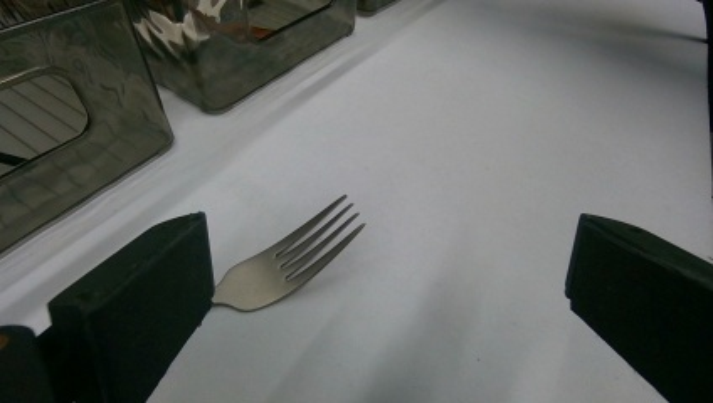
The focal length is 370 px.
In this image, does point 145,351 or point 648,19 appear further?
point 648,19

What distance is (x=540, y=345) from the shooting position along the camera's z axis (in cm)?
14.3

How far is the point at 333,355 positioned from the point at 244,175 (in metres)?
0.099

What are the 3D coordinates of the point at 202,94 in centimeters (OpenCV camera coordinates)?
(-8.5, -5.9, 20.3)

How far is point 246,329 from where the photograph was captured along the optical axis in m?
0.136

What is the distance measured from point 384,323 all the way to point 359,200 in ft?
0.206

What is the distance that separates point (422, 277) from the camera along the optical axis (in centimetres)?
15.7

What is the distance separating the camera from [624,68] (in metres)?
0.302

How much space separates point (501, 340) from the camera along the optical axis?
0.143m

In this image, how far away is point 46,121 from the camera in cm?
19.5

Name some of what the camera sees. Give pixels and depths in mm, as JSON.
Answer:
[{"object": "silver fork", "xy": [290, 266], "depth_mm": 153}]

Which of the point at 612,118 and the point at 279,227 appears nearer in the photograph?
the point at 279,227

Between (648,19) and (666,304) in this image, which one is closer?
(666,304)

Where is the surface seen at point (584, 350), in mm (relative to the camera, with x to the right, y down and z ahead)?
(91, 59, 143)

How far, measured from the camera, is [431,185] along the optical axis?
0.633ft

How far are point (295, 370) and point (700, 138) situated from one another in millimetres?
300

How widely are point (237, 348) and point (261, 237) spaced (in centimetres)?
4.9

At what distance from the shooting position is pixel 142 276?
0.208 feet
